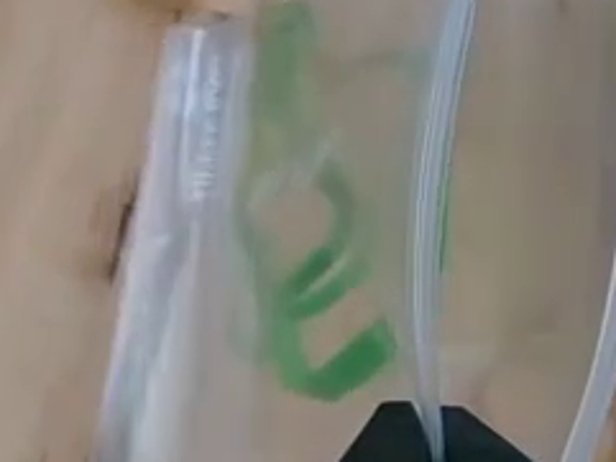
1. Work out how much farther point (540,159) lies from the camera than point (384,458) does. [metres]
Something like 0.192 m.
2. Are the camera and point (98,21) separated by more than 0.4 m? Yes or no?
no
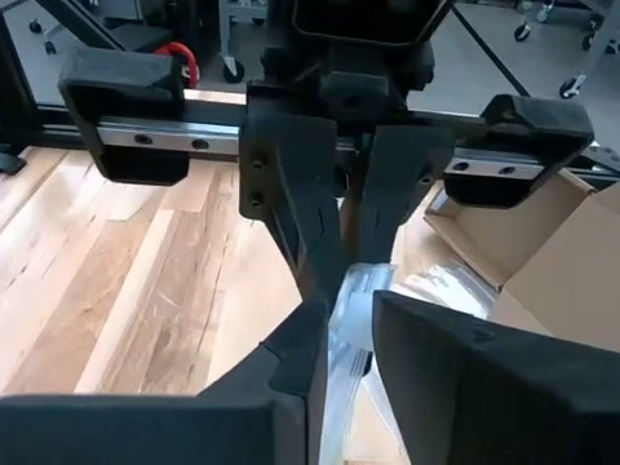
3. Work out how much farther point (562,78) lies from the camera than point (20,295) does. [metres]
Something like 2.423 m.
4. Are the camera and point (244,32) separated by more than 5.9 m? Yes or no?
no
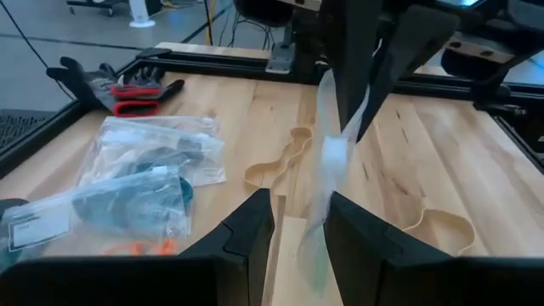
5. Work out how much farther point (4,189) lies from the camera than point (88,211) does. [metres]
Something like 0.056 m.
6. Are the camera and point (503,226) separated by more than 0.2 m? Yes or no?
yes
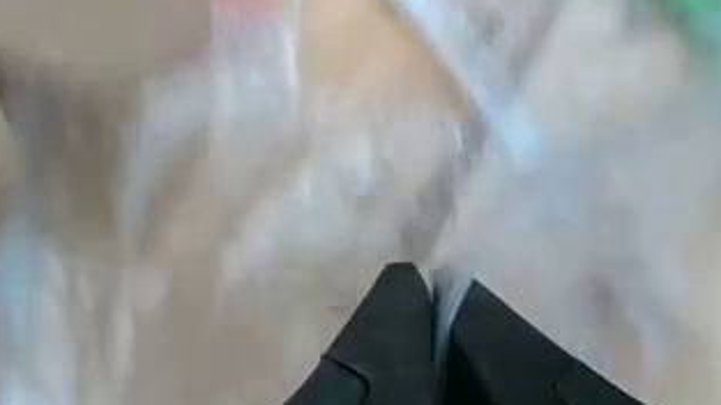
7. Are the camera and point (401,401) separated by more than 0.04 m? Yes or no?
yes
